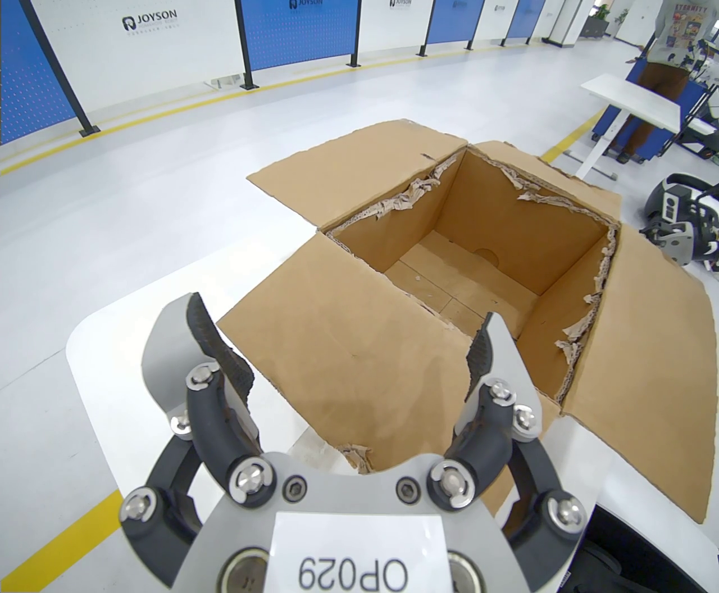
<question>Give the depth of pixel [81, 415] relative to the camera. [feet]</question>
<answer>2.9 ft.</answer>
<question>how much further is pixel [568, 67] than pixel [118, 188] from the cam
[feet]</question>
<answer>8.3 ft.</answer>
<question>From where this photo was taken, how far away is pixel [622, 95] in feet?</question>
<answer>4.6 ft.</answer>
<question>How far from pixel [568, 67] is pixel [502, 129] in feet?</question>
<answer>11.9 ft.</answer>
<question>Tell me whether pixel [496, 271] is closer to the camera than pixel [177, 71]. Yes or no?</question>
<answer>Yes.</answer>
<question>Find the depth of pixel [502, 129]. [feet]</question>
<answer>7.8 ft.</answer>
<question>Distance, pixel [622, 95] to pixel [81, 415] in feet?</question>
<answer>10.1 ft.</answer>
